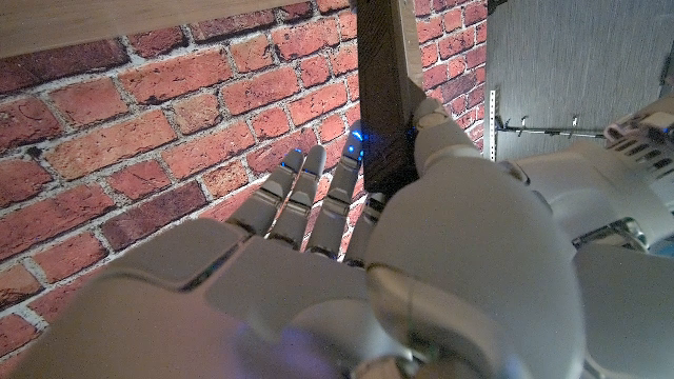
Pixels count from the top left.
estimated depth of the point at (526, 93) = 1615 mm
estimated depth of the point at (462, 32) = 874 mm
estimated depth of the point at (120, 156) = 439 mm
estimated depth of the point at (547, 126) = 1616 mm
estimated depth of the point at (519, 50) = 1525 mm
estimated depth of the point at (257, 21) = 510 mm
